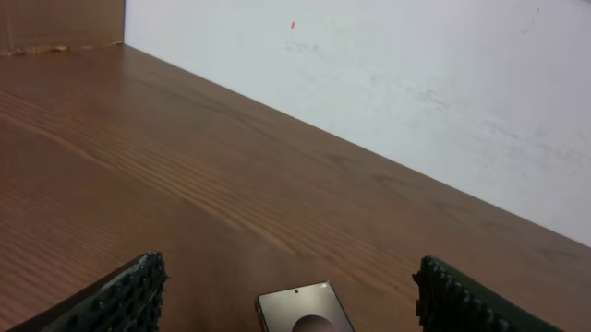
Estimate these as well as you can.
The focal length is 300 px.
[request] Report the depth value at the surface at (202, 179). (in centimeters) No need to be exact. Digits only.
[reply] 37
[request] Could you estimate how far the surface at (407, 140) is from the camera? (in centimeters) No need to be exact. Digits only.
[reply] 60
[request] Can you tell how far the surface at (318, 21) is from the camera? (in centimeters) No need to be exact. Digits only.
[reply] 54
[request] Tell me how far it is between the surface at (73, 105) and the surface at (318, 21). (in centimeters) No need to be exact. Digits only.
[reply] 41
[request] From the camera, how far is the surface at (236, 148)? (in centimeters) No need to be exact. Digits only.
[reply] 46
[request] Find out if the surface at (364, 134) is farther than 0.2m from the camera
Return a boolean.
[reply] True
